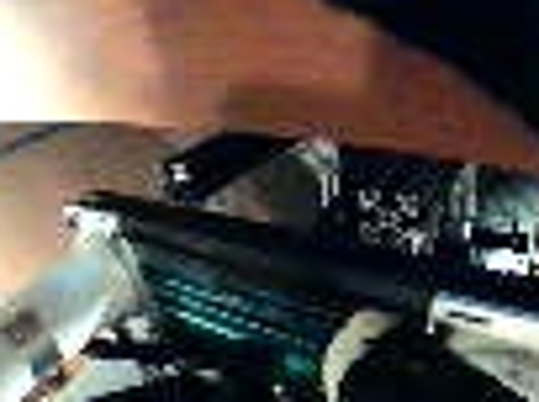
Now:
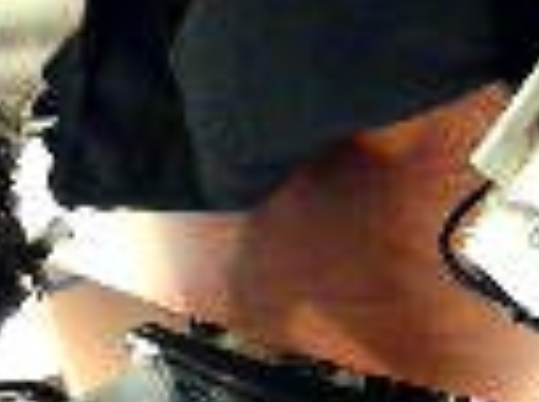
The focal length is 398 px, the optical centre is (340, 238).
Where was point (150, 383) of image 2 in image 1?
[106, 273]
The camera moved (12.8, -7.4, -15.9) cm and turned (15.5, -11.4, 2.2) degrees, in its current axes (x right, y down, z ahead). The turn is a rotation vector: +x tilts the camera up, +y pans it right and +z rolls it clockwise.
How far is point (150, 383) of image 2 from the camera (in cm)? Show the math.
In image 1: (106, 273)
Lens distortion: too large to triangulate
Estimated depth ~ 59.8 cm
